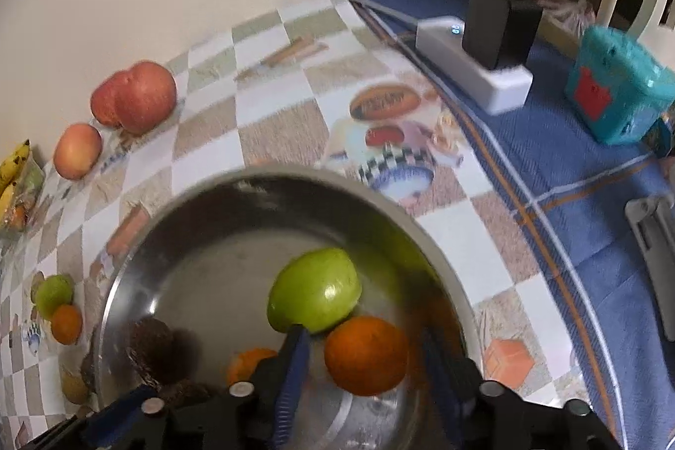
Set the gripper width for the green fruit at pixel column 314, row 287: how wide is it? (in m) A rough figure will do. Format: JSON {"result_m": 0.05}
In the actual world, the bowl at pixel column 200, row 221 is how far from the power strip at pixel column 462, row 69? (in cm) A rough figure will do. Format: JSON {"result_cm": 23}
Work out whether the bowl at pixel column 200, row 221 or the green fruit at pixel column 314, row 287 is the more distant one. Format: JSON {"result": "bowl"}
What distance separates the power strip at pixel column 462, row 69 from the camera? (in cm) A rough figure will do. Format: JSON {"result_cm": 21}
